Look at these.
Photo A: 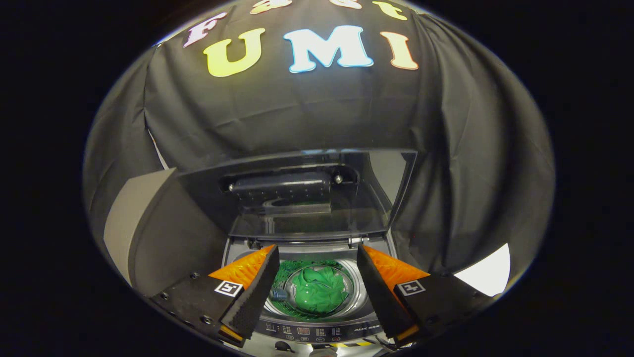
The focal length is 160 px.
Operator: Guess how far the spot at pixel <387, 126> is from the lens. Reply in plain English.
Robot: About 0.717 metres from the camera.
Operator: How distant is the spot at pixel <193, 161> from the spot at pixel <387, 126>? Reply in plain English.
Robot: Around 1.095 metres.
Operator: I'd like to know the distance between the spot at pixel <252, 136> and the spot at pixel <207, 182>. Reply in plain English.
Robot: It's about 0.587 metres.
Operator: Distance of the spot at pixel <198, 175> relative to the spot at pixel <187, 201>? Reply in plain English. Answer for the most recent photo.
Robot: ~0.100 metres
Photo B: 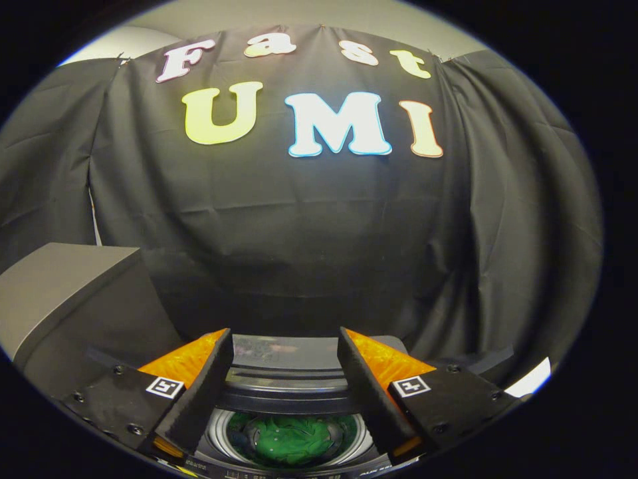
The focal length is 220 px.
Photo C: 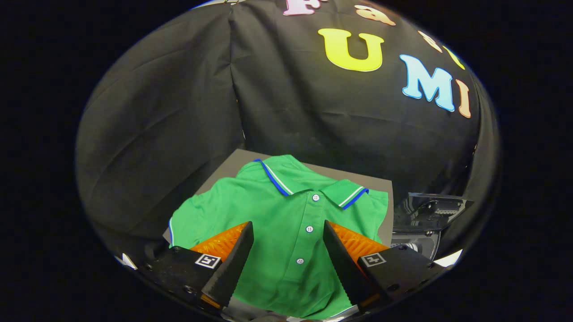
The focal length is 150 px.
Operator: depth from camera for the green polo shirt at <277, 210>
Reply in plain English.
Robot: Roughly 0.198 metres from the viewpoint.
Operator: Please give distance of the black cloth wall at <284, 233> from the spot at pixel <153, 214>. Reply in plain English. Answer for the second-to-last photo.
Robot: approx 0.549 metres
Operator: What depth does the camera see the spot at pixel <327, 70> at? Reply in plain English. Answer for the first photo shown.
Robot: It's roughly 0.520 metres from the lens.
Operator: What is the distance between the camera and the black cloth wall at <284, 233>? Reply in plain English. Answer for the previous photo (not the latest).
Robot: It's about 0.762 metres away.
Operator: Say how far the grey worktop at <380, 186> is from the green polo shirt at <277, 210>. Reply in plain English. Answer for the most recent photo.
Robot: Estimated: 0.212 metres.
